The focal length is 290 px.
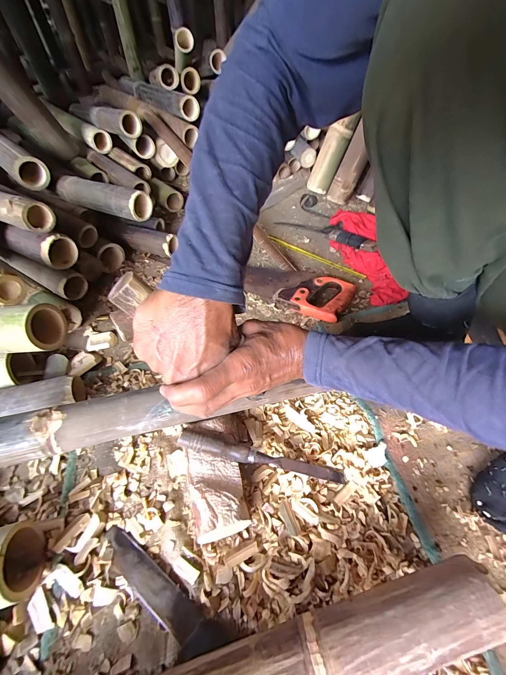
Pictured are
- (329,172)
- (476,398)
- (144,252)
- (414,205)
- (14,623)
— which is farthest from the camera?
(329,172)

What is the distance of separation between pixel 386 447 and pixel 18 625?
503 mm

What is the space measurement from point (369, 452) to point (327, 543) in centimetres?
13.5

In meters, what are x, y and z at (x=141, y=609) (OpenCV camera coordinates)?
(-0.130, 0.317, 0.333)

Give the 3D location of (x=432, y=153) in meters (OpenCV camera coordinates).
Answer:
(0.113, -0.116, 0.180)

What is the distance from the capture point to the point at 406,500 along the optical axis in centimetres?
39.4

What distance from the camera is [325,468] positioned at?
41.4 cm

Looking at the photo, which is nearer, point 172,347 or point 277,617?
point 172,347

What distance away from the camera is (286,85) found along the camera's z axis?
0.834 feet

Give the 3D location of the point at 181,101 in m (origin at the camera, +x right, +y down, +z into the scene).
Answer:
(-0.191, -0.629, 0.760)

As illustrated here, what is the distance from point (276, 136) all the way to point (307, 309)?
1.208 ft

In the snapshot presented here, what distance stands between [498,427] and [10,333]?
587mm

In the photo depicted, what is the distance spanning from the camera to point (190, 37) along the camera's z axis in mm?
878

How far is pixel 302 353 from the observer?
0.30m

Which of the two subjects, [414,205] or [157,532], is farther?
[157,532]

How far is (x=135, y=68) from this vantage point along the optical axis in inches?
56.40

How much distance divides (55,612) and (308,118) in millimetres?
610

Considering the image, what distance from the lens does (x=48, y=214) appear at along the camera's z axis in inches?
19.48

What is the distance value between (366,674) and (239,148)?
18.37 inches

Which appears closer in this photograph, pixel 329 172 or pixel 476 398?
pixel 476 398

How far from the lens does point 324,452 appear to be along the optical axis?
1.408 ft

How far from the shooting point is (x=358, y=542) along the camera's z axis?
0.37 m

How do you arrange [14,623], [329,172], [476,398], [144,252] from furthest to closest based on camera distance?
[329,172] > [144,252] > [14,623] > [476,398]
